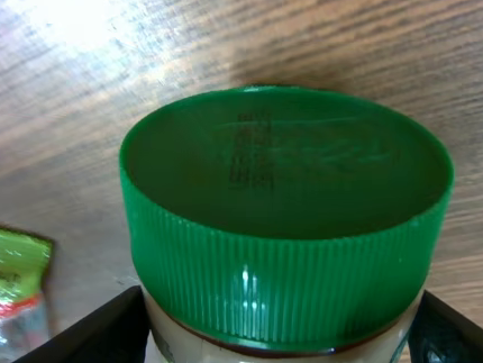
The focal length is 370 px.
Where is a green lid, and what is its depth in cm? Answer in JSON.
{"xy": [288, 181], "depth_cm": 6.7}
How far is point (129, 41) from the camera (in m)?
0.105
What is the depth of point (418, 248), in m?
0.066
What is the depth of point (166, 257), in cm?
6.4
